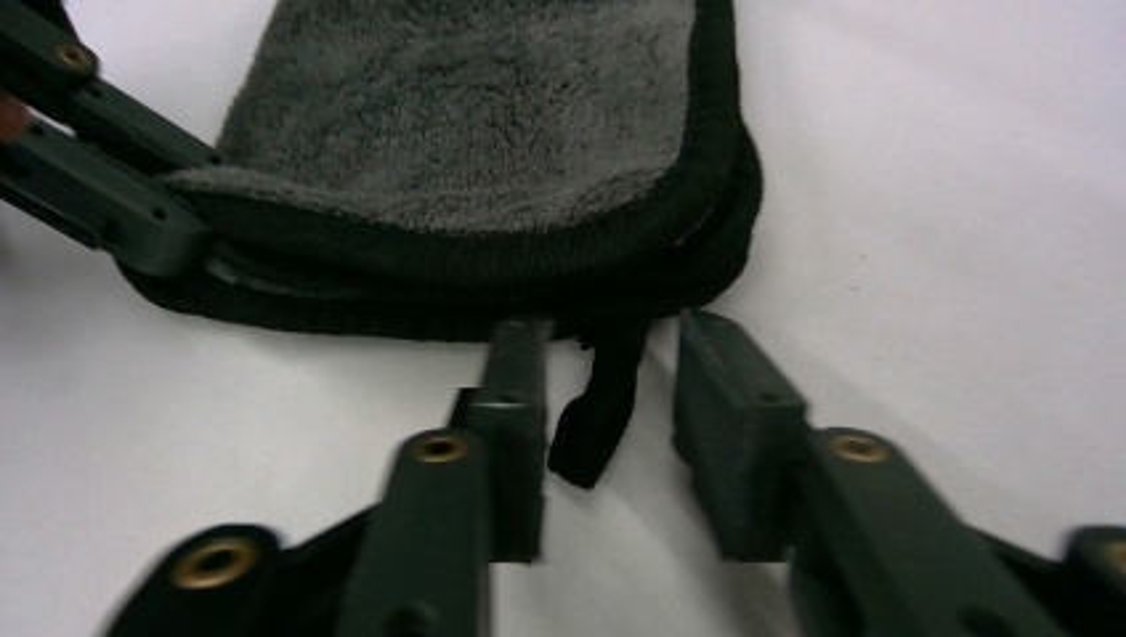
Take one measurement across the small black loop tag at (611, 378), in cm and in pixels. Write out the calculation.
Physical size ≈ 3.3 cm
Edges: (568, 479), (637, 321)
Size in pixels = √((637 − 568)² + (479 − 321)²) = 172 px
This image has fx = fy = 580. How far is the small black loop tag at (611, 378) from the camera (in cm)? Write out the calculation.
Distance = focal length × physical size / size in pixels = 580 × 3.3 / 172 = 11.1 cm
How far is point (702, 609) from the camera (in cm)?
9.8
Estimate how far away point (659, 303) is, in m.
0.106
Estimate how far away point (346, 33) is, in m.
0.177
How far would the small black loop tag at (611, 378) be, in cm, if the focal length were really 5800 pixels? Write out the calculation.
Distance = focal length × physical size / size in pixels = 5800 × 3.3 / 172 = 111.3 cm
